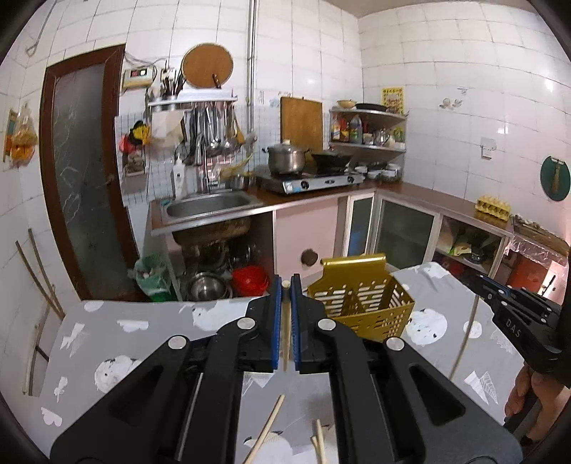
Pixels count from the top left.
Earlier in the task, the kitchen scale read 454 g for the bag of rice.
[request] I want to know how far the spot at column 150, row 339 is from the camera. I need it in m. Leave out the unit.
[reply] 0.32
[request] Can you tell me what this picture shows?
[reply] It shows a kitchen area with white walls and floor covered in small dark marks, a counter with a sink and pots, hanging utensils, an open yellow box, and black mechanical parts in the foreground.
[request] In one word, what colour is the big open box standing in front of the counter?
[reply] Yellow
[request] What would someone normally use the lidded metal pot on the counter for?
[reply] It is normally used for cooking food such as soups or stews.
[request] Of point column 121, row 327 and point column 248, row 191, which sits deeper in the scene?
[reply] point column 248, row 191
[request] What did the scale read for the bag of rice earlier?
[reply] The scale read 454 g for the bag of rice.
